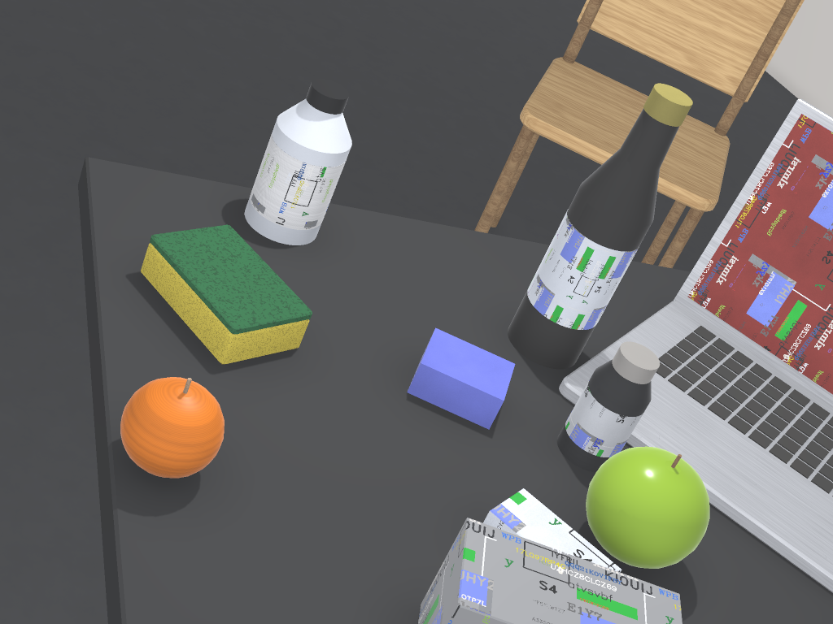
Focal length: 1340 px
The bottle near [597, 239] lies at roughly 98.1 cm from the camera.
Out of the block near [462, 379] and the spot at [734, 180], closest to the camera is the block near [462, 379].
The range from the camera to the sponge near [225, 292] is 90.9 cm.
